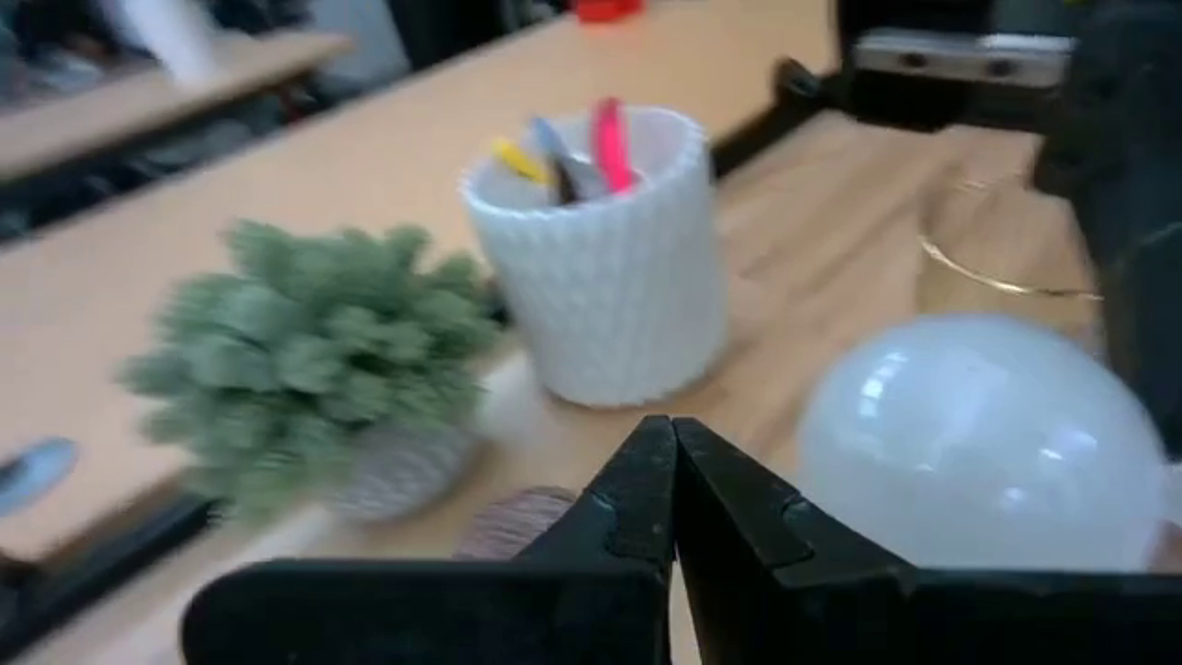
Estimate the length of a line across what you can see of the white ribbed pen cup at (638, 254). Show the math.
Physical size ≈ 10.6 cm
Edges: (508, 303), (714, 227)
Size in pixels = √((714 − 508)² + (303 − 227)²) = 220 px
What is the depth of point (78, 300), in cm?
59.7
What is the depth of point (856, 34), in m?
0.161
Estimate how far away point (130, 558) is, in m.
0.299
